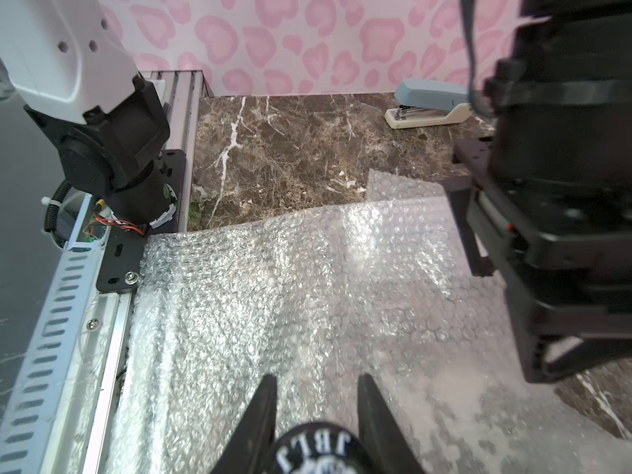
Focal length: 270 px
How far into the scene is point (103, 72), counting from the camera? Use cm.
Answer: About 19.2 centimeters
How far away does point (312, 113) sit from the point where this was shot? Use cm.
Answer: About 46.8 centimeters
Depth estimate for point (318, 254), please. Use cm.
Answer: About 32.0 centimeters
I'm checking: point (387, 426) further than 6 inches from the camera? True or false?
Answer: False
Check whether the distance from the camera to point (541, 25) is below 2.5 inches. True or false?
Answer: False
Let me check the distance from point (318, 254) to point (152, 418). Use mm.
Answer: About 212 millimeters
